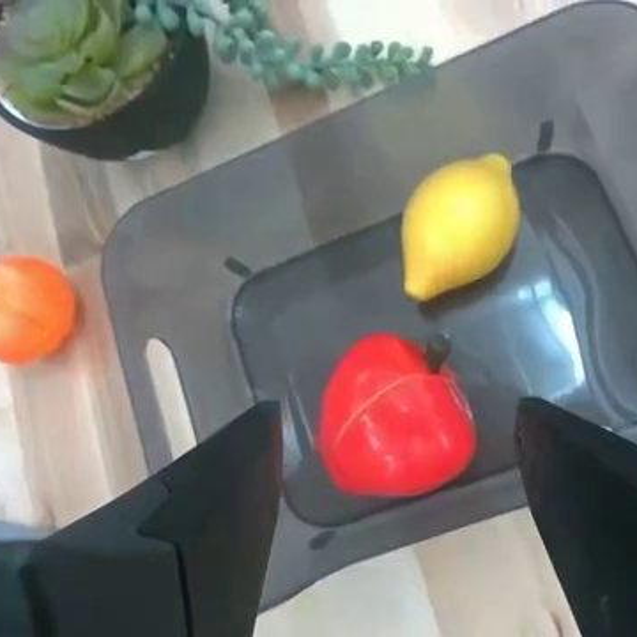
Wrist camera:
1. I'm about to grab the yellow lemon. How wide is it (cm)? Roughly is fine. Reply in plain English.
A grasp on the yellow lemon requires a jaw opening of about 5 centimeters.
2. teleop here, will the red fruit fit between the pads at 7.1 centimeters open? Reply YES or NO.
YES.
